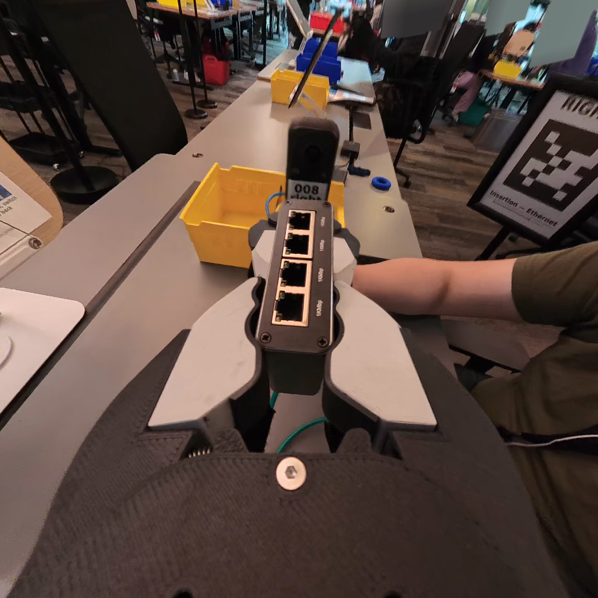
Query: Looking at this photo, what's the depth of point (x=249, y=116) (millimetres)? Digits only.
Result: 1139
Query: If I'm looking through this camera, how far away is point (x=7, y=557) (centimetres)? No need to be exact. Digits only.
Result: 22
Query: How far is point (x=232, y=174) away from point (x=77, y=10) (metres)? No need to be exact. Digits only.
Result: 0.66
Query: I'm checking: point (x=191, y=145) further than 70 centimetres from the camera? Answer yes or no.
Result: Yes.
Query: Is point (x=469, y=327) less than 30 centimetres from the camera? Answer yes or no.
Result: No.
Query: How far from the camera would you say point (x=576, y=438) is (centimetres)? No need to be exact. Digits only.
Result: 30
